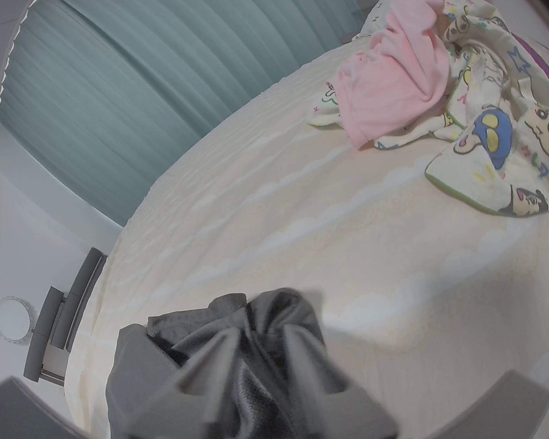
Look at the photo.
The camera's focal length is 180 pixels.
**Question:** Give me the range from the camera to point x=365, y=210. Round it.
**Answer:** 5in

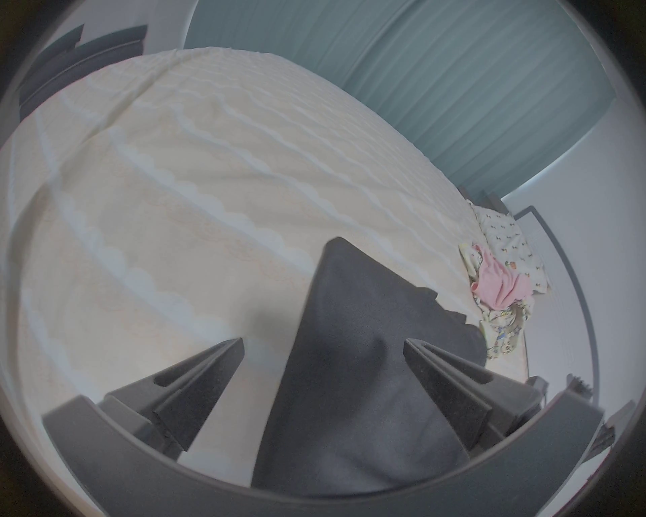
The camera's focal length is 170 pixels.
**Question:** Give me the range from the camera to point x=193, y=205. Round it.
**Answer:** 4in

